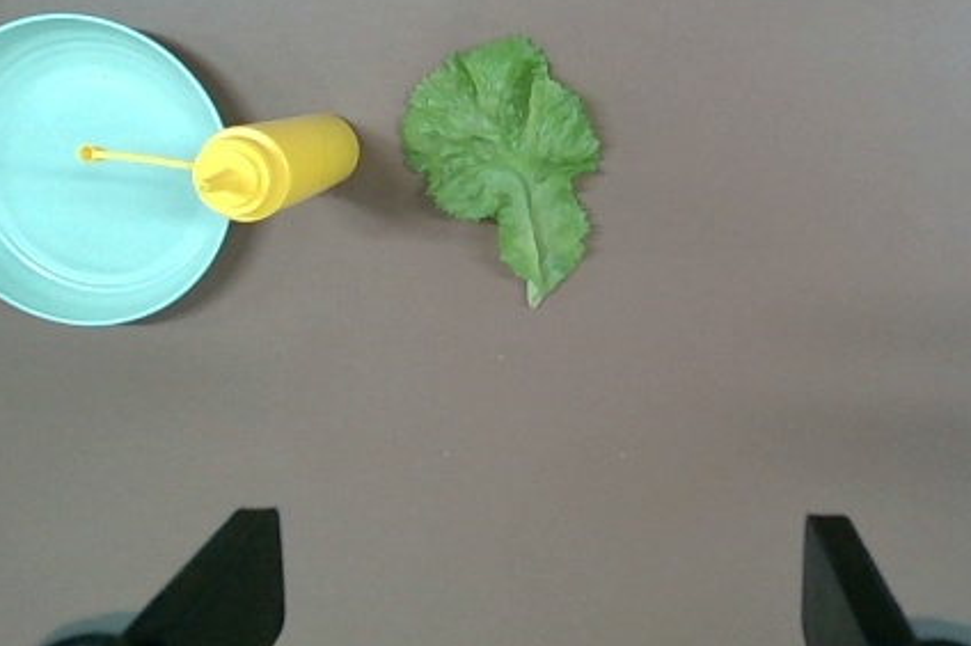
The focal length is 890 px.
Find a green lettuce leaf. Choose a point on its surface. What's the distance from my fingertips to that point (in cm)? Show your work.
Where the fingertips would meet: pixel (552, 535), depth ≈ 16.4 cm
Green lettuce leaf: pixel (504, 145), depth ≈ 56.2 cm
Ahead = object depth - fingertip depth = 56.2 - 16.4 = 39.8 cm
Right of the fingertips ≈ -5.6 cm
Down from the fingertips ≈ -10.2 cm
Distance = sqrt(ahead^2 + right^2 + down^2) = sqrt(39.8^2 + (-5.6)^2 + (-10.2)^2) = 41.5 cm
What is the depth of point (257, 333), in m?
0.597
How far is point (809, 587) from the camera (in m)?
0.143
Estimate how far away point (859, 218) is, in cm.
57.9
